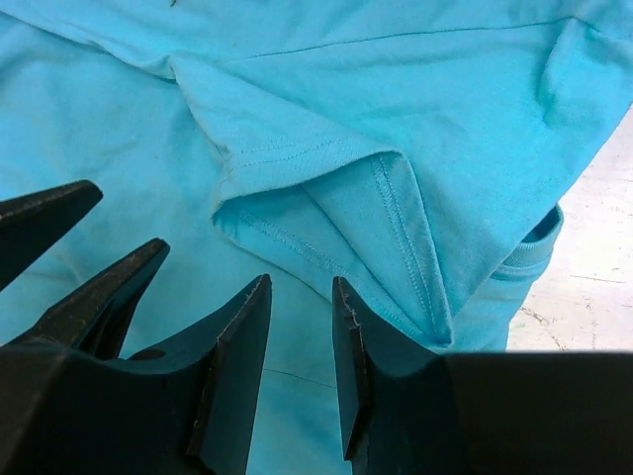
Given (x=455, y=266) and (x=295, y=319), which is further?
(x=295, y=319)

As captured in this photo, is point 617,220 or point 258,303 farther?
point 617,220

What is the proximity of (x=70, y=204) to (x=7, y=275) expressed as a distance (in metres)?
0.038

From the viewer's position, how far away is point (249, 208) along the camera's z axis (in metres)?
0.205

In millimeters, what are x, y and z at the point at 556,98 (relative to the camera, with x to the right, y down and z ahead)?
(102, -61, 162)

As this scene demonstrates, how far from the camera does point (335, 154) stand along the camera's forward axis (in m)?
0.172

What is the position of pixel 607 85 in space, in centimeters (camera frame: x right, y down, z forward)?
(11.7, -6.4, 15.5)

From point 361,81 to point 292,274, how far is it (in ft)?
0.340

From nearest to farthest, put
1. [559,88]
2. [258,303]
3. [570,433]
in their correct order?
[570,433] < [258,303] < [559,88]

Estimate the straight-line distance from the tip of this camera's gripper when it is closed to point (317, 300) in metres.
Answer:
0.064

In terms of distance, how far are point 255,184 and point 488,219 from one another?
0.101 metres

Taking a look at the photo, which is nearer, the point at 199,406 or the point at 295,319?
the point at 199,406

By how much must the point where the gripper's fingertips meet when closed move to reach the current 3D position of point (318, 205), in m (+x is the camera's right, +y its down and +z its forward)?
(0.007, -0.036, 0.052)

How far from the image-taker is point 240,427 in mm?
96

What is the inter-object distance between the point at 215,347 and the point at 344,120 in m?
0.140

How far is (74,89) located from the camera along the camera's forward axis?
0.205m

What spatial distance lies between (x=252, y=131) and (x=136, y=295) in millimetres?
90

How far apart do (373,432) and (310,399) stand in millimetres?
167

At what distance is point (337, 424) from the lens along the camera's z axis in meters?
0.221

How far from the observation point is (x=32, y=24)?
19.9 cm

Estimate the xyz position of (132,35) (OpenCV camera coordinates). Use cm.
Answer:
(-9.3, -10.5, 19.3)

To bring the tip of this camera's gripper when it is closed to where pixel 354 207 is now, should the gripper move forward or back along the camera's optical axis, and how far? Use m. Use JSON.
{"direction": "forward", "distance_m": 0.043}

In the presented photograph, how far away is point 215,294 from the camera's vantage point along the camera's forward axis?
0.713ft

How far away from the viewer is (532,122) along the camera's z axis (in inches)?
6.70

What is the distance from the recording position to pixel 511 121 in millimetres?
171

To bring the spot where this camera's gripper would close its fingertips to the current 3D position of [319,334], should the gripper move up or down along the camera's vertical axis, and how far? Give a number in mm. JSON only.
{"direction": "down", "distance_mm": 34}

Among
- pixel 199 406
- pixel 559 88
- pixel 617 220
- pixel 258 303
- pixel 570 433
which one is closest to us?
pixel 570 433
